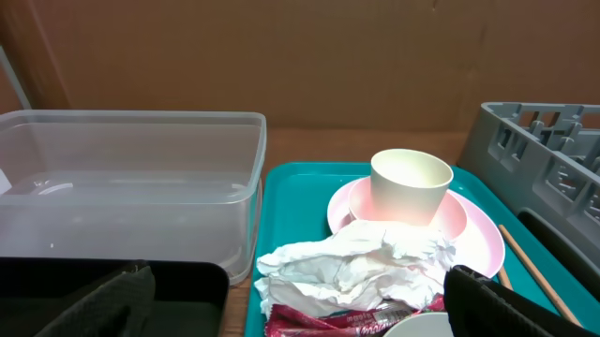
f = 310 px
Does the pink plate seen at (x=480, y=243) come after or before the image centre in a right-to-left scan? Answer: before
Where, right or left, would the pink plate seen at (x=480, y=243) be in a top-bottom flipped copy of the picture? Answer: right
